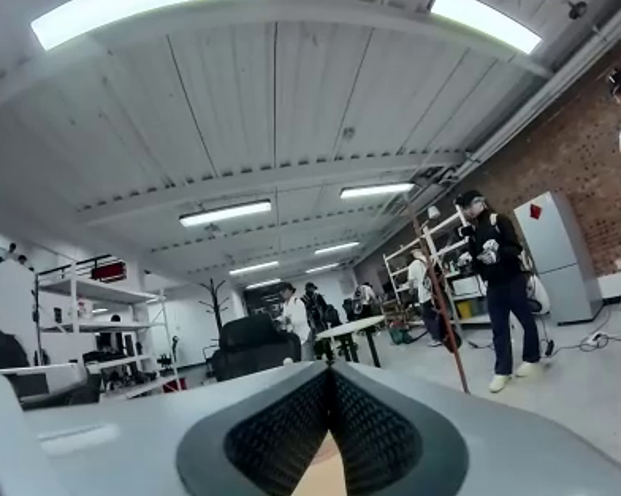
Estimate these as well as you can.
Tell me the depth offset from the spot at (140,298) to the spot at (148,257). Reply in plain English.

The depth of the spot at (148,257) exceeds that of the spot at (140,298) by 3.4 feet.

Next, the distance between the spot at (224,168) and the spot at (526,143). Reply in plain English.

Between the spot at (224,168) and the spot at (526,143), the distance is 12.4 feet.

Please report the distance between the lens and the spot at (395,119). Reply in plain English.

From the lens, the spot at (395,119) is about 7.7 feet away.

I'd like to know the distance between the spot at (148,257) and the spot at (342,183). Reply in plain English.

The Euclidean distance from the spot at (148,257) to the spot at (342,183) measures 12.2 feet.

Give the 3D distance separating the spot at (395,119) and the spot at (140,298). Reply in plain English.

Straight-line distance, the spot at (395,119) to the spot at (140,298): 13.1 feet.

